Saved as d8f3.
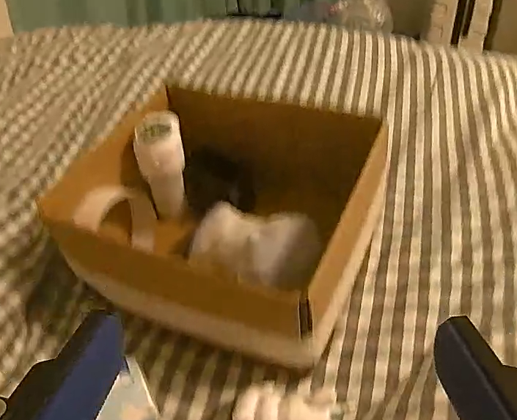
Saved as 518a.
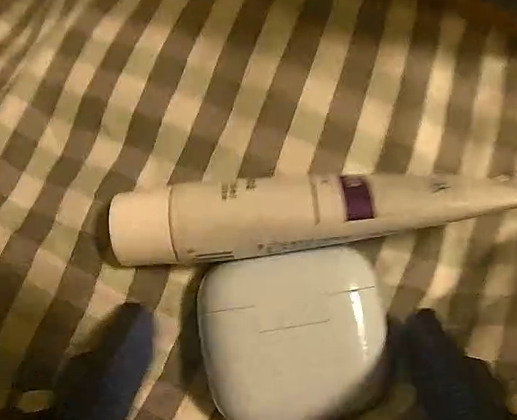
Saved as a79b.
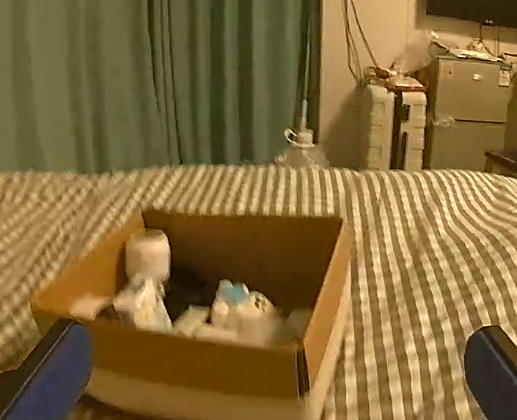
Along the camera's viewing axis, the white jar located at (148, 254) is 15.6 inches out.
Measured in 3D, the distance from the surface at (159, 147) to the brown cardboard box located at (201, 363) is 85.0 inches.
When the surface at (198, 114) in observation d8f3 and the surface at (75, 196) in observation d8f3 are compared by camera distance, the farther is the surface at (198, 114) in observation d8f3.
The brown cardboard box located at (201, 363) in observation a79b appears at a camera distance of 10.4 inches.
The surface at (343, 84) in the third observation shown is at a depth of 88.5 inches.
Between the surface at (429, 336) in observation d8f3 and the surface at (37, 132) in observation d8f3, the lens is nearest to the surface at (429, 336) in observation d8f3.
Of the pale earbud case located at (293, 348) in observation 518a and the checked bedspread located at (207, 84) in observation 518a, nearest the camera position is the pale earbud case.
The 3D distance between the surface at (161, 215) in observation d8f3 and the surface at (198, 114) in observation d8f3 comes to 3.8 inches.
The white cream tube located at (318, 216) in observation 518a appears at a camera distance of 4.2 inches.
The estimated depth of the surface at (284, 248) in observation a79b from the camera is 16.5 inches.
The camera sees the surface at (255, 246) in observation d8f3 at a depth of 12.8 inches.
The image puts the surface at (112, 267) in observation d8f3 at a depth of 11.3 inches.
